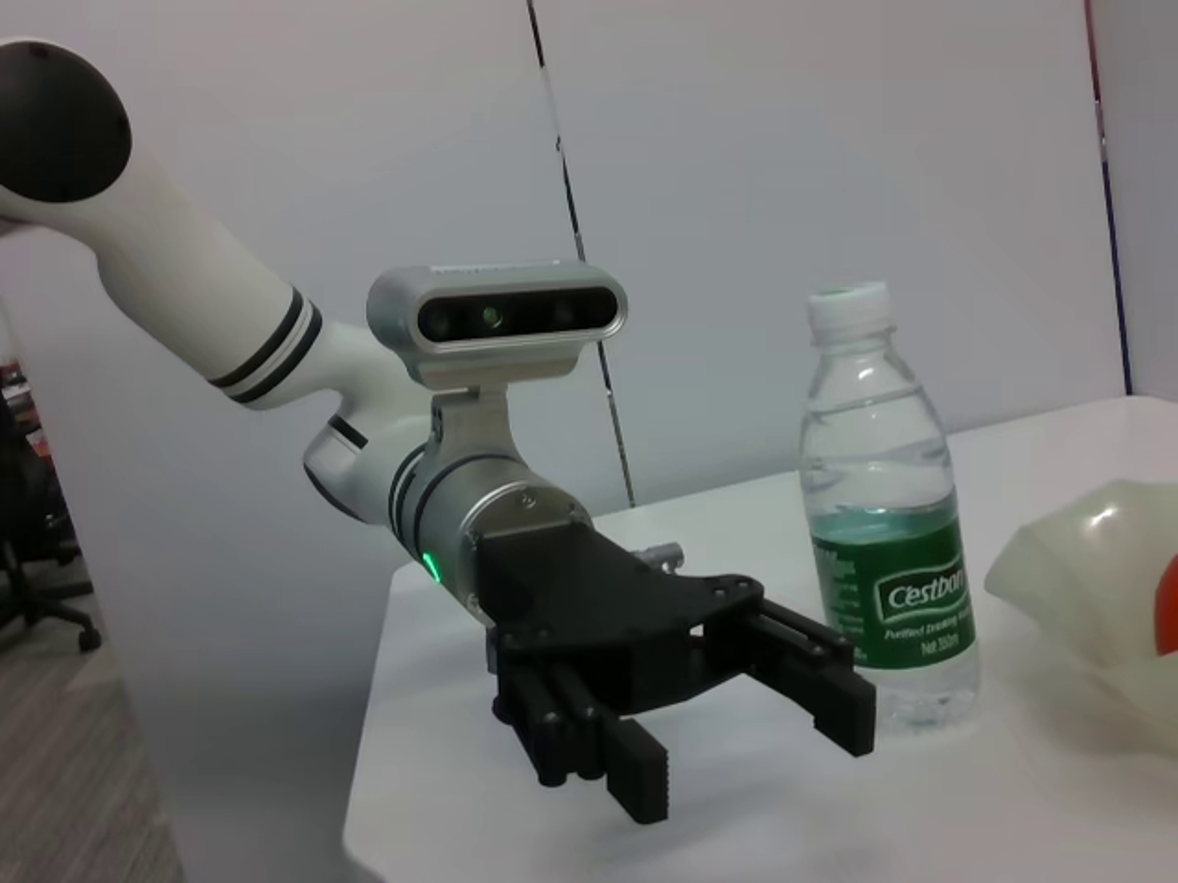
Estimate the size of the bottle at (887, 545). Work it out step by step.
Actual span ≈ 17.7 cm
Opposite edges: (845, 289), (918, 728)
Span in the image = √((918 − 845)² + (728 − 289)²) = 445 px
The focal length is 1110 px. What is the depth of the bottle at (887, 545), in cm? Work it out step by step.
Depth = focal length × actual span / span in the image = 1110 × 17.7 / 445 = 44.2 cm
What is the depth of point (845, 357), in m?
0.436
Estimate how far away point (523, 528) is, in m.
0.412
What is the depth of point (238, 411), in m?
0.822
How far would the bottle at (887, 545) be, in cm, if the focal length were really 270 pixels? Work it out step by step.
Depth = focal length × actual span / span in the image = 270 × 17.7 / 445 = 10.7 cm
